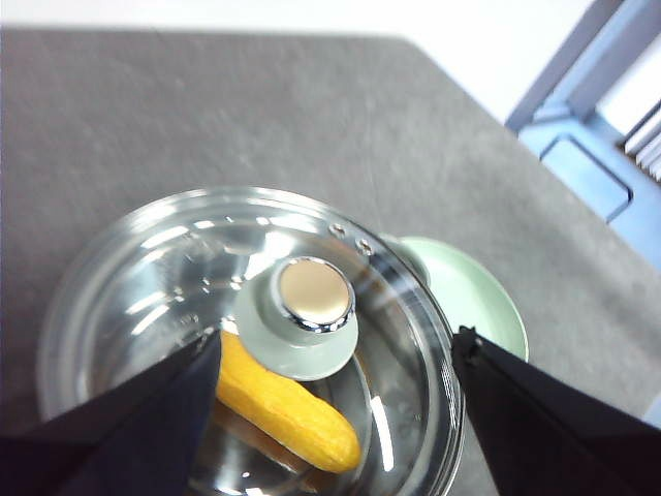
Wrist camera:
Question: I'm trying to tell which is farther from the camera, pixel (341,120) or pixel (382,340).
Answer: Pixel (341,120).

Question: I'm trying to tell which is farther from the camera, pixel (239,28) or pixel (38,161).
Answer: Pixel (239,28).

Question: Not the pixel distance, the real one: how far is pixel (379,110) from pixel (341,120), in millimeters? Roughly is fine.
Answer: Approx. 98 mm.

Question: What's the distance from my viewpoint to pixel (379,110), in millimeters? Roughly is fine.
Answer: Approx. 782 mm.

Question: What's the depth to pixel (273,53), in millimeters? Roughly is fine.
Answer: Approx. 772 mm.

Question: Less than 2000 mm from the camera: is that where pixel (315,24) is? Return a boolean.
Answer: True

